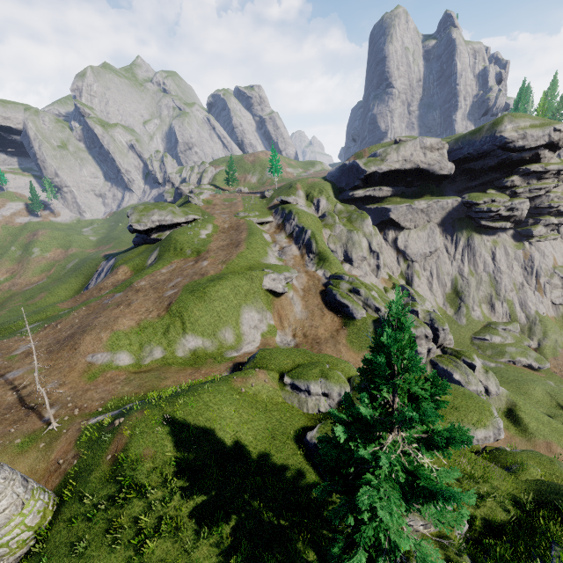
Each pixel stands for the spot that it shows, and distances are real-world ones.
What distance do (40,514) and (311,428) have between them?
1550 centimetres

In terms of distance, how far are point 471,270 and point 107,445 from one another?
6952 centimetres

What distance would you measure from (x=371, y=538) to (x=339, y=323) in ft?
91.8

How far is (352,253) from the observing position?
181 ft

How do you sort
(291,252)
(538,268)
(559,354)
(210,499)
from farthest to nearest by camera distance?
(538,268) → (559,354) → (291,252) → (210,499)

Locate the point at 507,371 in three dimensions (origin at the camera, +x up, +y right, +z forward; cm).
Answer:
(-1495, 3742, 4669)

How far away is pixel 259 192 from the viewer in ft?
242

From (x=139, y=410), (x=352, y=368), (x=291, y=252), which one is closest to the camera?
(x=139, y=410)

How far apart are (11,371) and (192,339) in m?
15.8

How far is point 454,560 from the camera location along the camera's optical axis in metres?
11.9

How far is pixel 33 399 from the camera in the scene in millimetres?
22547

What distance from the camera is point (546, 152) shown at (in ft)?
190

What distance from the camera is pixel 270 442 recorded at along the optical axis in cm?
1811

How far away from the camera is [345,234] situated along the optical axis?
2234 inches

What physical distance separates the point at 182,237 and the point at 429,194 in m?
55.1

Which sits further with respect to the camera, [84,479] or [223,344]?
[223,344]

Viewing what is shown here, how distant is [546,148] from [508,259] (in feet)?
75.8

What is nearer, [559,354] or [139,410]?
[139,410]

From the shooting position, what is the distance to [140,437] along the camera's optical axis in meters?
16.5

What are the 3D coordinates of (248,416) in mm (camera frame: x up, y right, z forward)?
(-9286, -2269, 19359)

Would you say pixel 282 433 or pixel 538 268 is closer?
pixel 282 433

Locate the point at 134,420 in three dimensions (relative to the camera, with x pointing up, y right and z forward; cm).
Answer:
(-869, -918, 1755)

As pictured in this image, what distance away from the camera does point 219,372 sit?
89.5 feet
